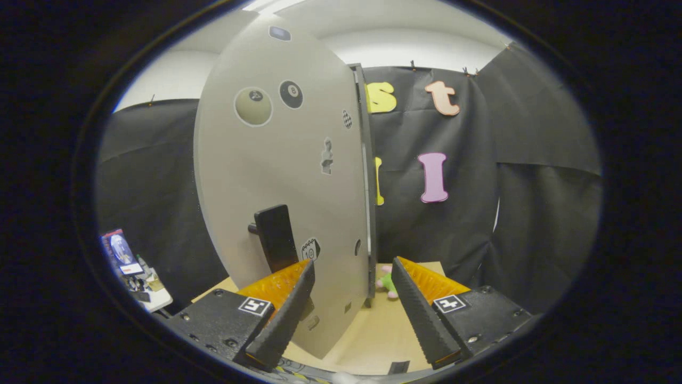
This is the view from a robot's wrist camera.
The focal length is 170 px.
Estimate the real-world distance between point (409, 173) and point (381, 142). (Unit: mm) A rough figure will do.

257

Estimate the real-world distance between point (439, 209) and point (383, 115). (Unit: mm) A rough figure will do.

712

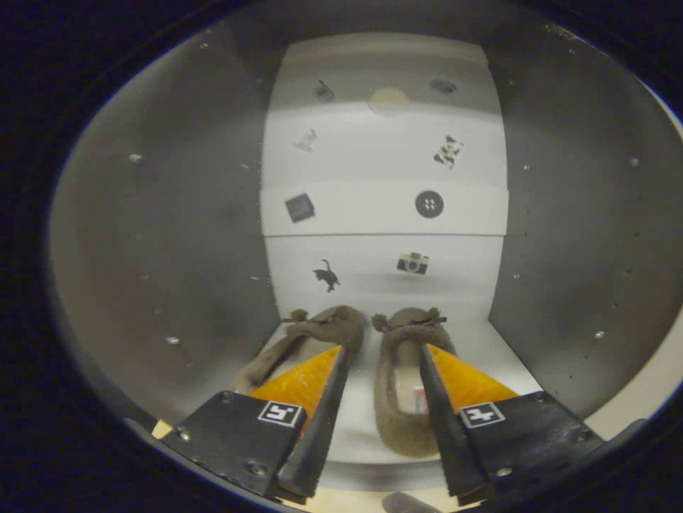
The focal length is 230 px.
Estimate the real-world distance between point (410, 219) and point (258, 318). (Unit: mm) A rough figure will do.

256

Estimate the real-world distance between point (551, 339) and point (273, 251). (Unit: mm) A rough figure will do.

376

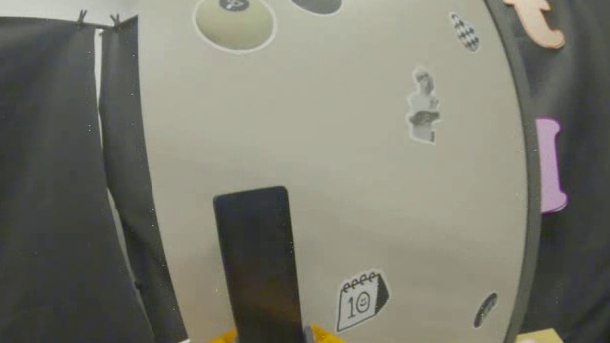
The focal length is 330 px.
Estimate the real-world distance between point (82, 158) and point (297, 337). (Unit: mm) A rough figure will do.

1154

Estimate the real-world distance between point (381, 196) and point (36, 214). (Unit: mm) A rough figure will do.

1068

